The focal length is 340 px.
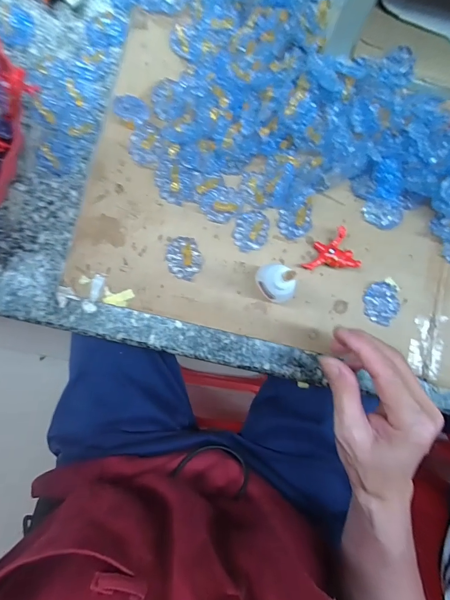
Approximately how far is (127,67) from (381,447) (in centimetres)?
38.9

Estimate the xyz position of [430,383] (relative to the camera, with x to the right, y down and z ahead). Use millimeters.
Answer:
(191, 78, 312)

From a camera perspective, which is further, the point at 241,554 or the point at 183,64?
the point at 183,64

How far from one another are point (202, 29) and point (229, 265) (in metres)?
0.23

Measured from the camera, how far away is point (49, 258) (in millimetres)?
310

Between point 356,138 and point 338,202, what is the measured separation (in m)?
0.06

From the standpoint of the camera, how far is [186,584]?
0.21 m

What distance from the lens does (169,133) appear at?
0.31m

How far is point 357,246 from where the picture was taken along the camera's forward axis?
31.6 centimetres

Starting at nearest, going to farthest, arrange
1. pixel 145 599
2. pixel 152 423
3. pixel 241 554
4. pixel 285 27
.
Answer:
pixel 145 599 < pixel 241 554 < pixel 285 27 < pixel 152 423

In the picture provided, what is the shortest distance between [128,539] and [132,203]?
26.6cm

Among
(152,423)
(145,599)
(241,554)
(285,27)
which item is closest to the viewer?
(145,599)

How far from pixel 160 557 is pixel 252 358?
0.530 feet

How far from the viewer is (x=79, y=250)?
0.998ft

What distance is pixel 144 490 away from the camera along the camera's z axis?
1.038 feet

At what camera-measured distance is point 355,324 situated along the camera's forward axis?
0.31 metres

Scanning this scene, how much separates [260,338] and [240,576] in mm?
174

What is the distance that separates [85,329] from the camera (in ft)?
1.00

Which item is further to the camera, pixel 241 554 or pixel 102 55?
pixel 102 55

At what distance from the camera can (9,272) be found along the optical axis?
308 millimetres

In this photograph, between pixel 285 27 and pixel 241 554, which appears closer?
pixel 241 554

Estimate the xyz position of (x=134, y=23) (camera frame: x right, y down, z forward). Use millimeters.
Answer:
(-86, -264, 321)

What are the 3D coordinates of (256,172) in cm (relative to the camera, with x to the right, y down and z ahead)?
(3.0, -12.0, 31.8)
